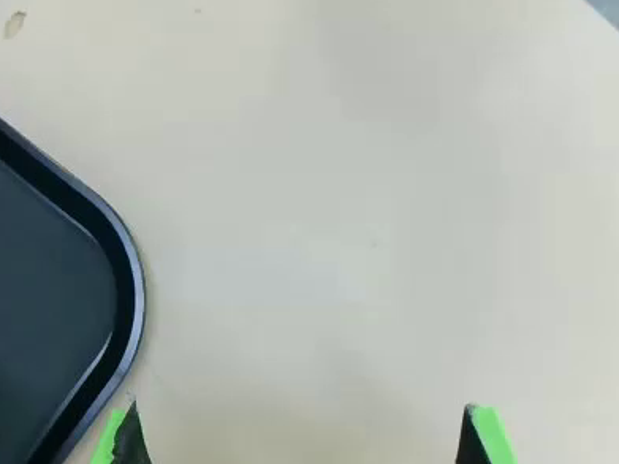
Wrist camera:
Is the spot at (x=84, y=414) nearer to the camera than the spot at (x=558, y=35), or the other way round?
Answer:
The spot at (x=84, y=414)
Tell me: the spot at (x=535, y=91) or the spot at (x=192, y=293), which is nearer the camera?
Answer:
The spot at (x=192, y=293)
What's the range from the camera to the spot at (x=24, y=19) (inches)?
Answer:
10.3 in
camera to the spot at (x=368, y=455) distance pls
I need it in inches.
Answer:
9.6 in
How far away does the spot at (x=428, y=193) sit from the point where this was shot (inches)?
Answer:
10.8 in
